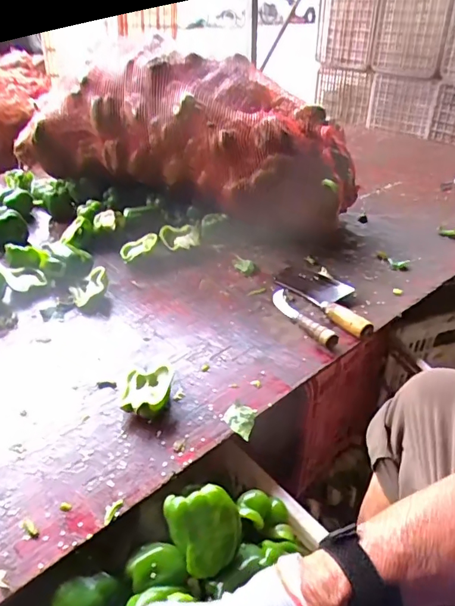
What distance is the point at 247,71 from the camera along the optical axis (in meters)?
1.087

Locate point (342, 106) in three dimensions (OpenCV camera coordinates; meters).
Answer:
(0.610, -1.042, 2.474)

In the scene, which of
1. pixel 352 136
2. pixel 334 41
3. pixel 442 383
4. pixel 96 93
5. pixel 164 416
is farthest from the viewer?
pixel 334 41

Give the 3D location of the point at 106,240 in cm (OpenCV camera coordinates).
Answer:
(-25.3, -13.1, 98.1)

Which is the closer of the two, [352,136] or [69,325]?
[69,325]

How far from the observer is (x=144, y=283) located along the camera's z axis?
2.933 feet

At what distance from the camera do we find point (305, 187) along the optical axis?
0.912 m

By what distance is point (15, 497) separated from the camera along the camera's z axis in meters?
0.516

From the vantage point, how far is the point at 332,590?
28.4 centimetres

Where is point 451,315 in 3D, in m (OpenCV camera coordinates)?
(0.427, 0.024, 0.893)

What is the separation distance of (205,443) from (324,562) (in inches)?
11.02

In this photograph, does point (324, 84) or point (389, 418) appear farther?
point (324, 84)

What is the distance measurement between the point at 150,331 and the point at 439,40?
1.326m

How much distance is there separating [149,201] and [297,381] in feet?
2.165

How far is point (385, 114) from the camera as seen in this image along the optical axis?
6.854 ft

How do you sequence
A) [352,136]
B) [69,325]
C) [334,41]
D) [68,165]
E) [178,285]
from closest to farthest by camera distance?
1. [69,325]
2. [178,285]
3. [68,165]
4. [352,136]
5. [334,41]

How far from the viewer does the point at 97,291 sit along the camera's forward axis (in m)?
0.813

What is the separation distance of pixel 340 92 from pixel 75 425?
2320 millimetres

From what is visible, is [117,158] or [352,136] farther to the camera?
[352,136]

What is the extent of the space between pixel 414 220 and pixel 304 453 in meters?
0.588

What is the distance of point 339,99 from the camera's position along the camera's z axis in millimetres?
2458

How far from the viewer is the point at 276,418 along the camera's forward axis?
82.0 centimetres

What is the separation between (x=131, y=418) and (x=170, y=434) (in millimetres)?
56
